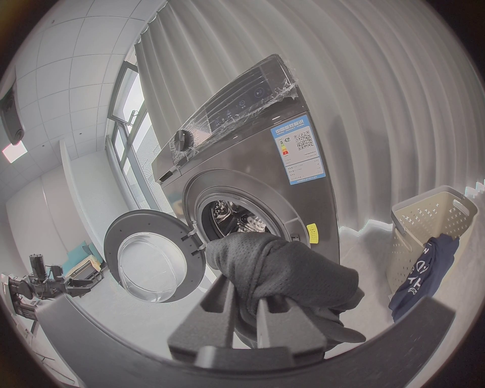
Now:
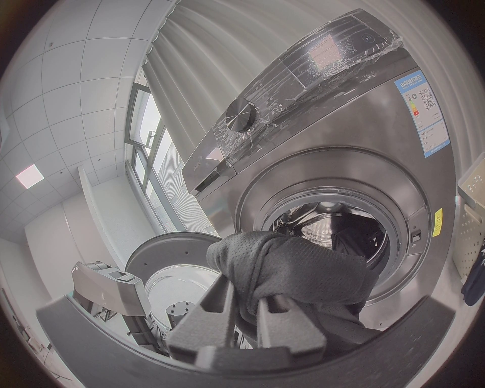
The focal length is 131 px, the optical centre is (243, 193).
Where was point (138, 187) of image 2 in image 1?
[116, 163]
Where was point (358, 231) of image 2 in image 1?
hidden
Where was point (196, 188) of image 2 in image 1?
[160, 179]
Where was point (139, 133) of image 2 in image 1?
[123, 110]
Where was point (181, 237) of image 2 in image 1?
[147, 213]
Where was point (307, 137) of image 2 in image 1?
[215, 161]
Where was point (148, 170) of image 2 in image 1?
[127, 147]
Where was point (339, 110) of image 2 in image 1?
[231, 148]
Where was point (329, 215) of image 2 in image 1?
hidden
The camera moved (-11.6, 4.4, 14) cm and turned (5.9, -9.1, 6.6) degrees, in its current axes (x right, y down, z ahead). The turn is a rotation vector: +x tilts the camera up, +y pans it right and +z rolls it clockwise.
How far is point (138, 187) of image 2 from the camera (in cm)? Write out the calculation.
Match in image 1: (116, 163)
Lens distortion: too large to triangulate
Depth ≈ 282.3 cm
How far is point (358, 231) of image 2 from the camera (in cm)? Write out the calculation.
Match in image 1: hidden, so can't triangulate
Depth ≈ 37.2 cm
